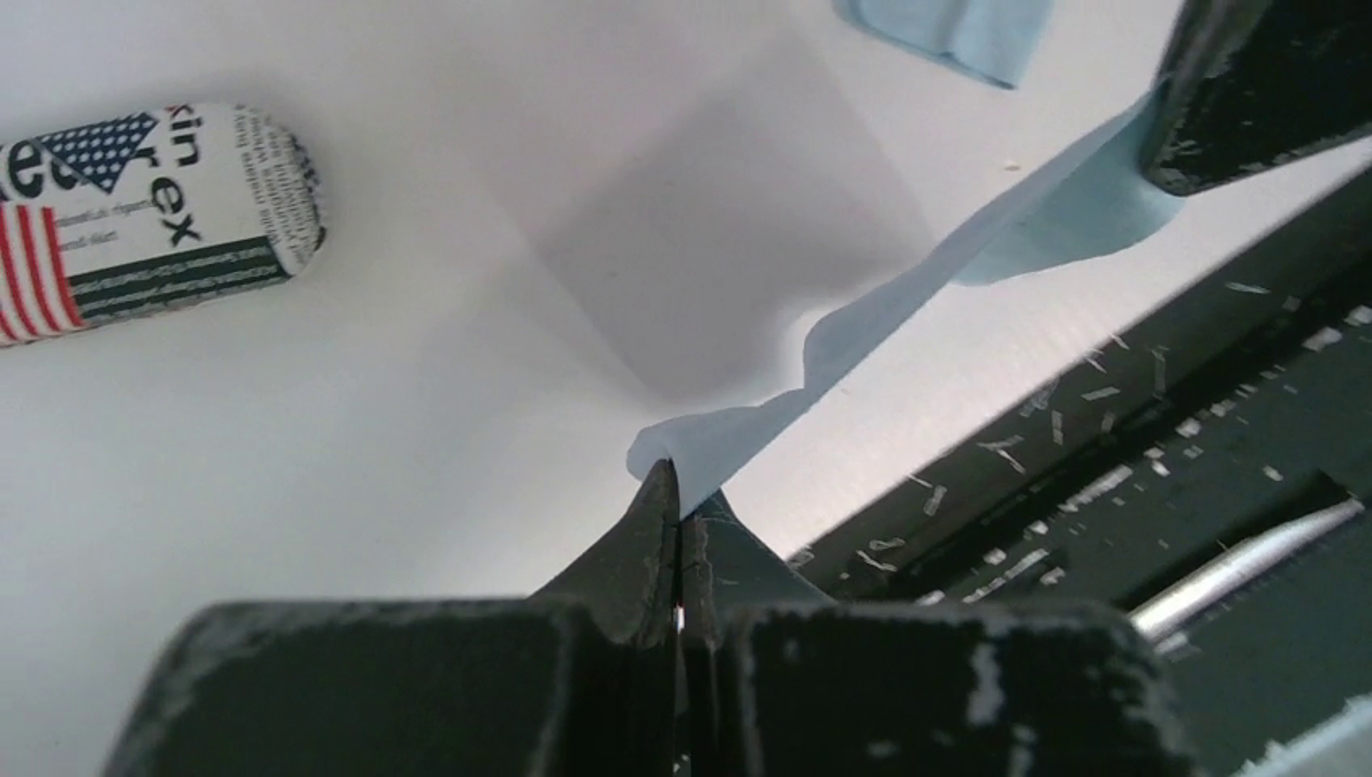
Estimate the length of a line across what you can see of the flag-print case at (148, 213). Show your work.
Real span ≈ 6.1 cm
Edge pixels: (127, 114), (170, 310)
Span in the image = √((170 − 127)² + (310 − 114)²) = 201 px
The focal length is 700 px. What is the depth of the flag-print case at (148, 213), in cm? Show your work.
Depth = focal length × real span ÷ span in the image = 700 × 6.1 ÷ 201 = 21.2 cm
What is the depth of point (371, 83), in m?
0.246
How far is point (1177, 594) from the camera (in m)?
0.250
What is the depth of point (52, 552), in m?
0.271
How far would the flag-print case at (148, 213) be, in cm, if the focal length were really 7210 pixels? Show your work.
Depth = focal length × real span ÷ span in the image = 7210 × 6.1 ÷ 201 = 218.8 cm
